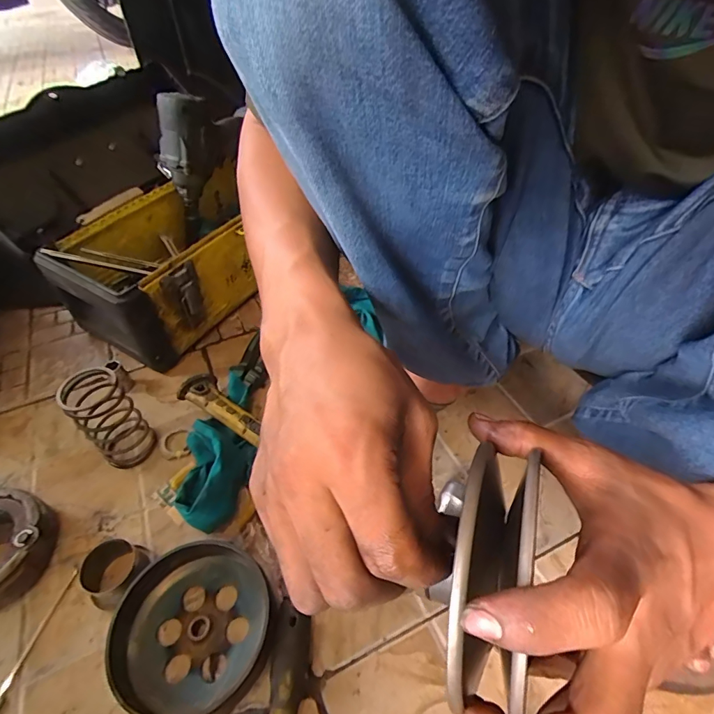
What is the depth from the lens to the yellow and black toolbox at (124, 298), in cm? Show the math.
Edge pixels: (79, 326), (238, 214)
Real size across the view ≈ 26.0 cm
Size in pixels = sqrt((238 - 79)^2 + (326 - 214)^2) = 194 px
Focal length ≈ 430 px
Distance = focal length * real size / size in pixels = 430 * 26.0 / 194 = 57.6 cm
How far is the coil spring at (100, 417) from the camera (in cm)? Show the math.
Edge pixels: (75, 374), (143, 462)
Real size across the view ≈ 11.2 cm
Size in pixels = sqrt((143 - 75)^2 + (462 - 374)^2) = 111 px
Distance = focal length * real size / size in pixels = 430 * 11.2 / 111 = 43.4 cm
